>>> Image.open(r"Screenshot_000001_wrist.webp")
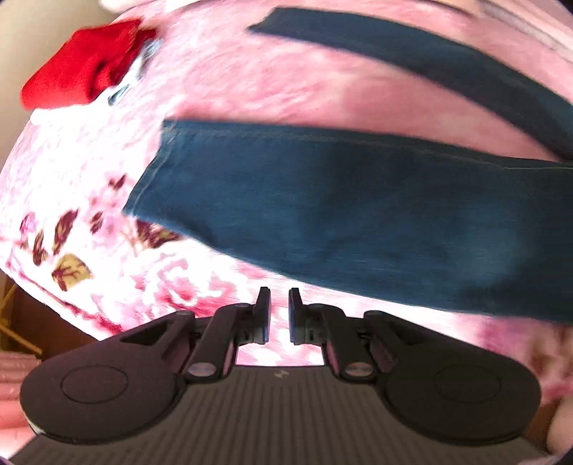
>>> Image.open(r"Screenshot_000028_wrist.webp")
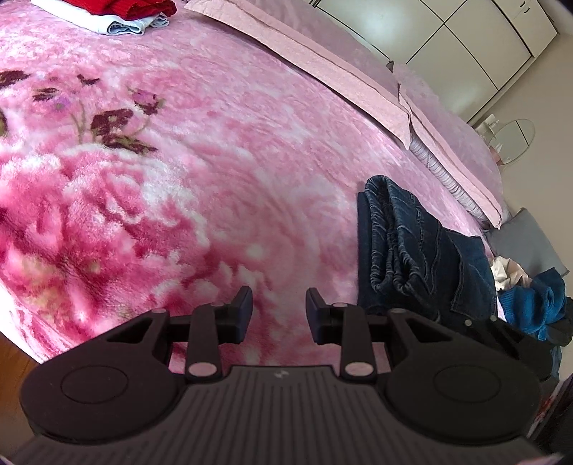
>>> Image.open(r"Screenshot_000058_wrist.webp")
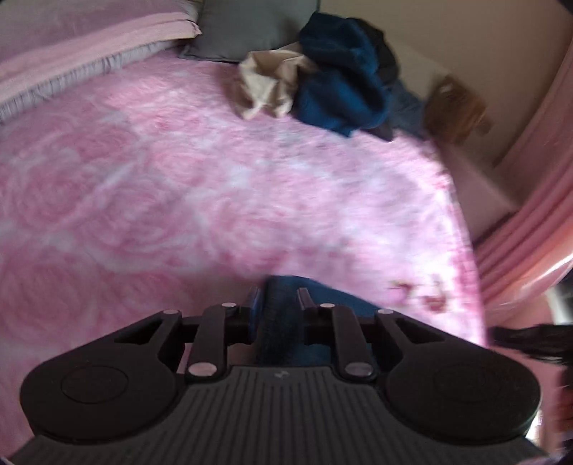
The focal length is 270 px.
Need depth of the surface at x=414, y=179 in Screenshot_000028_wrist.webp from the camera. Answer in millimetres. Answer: 664
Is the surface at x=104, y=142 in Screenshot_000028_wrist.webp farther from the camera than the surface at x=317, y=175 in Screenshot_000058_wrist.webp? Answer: no
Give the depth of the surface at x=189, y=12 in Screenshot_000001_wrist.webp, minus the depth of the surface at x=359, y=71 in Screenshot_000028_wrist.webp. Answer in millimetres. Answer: -229
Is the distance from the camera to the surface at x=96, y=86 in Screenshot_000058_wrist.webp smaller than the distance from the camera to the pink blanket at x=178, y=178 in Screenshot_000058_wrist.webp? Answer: no
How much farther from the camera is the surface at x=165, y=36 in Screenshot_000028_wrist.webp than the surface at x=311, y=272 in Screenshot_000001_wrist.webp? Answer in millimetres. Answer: 157
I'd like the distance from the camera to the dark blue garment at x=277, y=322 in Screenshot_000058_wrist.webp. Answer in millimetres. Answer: 178
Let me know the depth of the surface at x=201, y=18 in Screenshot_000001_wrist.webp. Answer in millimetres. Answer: 362
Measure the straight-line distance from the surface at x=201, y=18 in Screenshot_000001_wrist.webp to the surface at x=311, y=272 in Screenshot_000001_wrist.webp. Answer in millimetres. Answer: 491
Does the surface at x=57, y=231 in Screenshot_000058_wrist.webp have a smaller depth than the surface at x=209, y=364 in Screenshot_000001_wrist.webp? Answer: no
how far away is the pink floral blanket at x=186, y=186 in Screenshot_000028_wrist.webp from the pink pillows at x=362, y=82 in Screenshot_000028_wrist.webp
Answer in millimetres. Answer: 646
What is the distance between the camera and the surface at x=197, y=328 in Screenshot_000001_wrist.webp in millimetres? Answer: 92
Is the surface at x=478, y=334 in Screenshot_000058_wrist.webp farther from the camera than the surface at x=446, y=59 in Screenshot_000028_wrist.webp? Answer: no
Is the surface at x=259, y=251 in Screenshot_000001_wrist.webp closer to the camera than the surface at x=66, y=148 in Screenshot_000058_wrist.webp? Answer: yes
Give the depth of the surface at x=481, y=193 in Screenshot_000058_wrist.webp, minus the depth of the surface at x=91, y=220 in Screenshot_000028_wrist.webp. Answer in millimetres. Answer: 584
